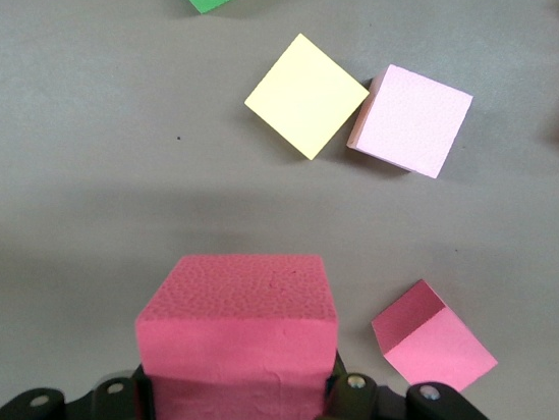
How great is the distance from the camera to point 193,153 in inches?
13.38

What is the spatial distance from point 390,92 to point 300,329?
0.647ft

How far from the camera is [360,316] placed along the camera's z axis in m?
0.351

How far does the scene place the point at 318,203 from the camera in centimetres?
33.9

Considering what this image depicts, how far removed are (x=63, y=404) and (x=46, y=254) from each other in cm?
30.0

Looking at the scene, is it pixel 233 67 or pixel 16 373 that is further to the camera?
pixel 16 373

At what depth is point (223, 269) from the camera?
0.522 feet

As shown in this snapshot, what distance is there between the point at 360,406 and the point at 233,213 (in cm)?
25.4

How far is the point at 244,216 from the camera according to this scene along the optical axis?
345 millimetres

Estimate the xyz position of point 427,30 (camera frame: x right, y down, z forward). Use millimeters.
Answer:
(117, -143, 310)

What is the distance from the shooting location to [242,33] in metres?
0.321

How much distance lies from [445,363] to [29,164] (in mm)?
387

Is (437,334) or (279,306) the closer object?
(279,306)

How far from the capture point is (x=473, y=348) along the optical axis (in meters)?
0.286

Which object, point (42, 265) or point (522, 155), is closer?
point (522, 155)

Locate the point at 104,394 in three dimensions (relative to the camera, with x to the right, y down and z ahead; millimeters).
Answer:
(-49, 52, 110)

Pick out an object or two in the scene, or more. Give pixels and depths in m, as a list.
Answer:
- yellow block (304, 96): 0.268 m
- red block (239, 349): 0.119 m
- pink block (411, 119): 0.264 m

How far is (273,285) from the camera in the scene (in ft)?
0.464
